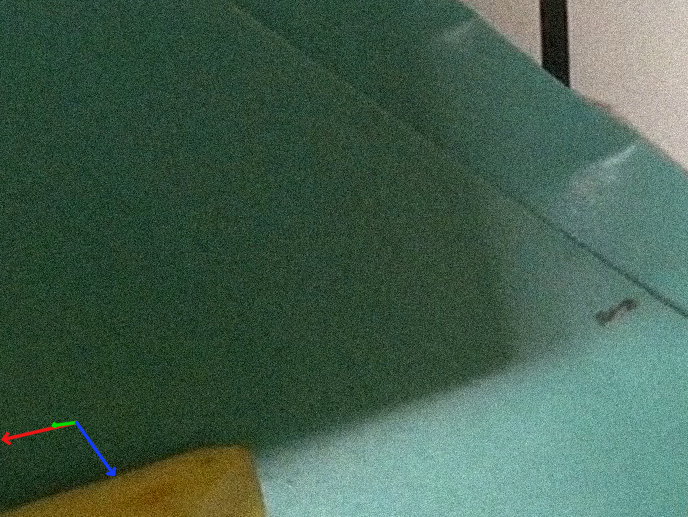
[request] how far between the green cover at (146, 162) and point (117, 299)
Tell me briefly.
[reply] Roughly 0.013 metres.
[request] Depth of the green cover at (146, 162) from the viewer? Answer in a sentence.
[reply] The depth is 0.086 metres.
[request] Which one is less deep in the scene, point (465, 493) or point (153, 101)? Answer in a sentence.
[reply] Point (153, 101) is nearer the lens.
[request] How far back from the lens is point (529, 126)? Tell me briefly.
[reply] Around 0.100 metres.
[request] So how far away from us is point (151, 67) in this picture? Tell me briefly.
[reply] Around 0.084 metres.
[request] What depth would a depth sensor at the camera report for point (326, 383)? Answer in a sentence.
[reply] The depth is 0.099 metres.
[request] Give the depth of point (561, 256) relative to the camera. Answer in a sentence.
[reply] I'd say 0.107 metres.
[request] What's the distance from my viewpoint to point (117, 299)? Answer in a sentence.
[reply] The depth is 0.088 metres.
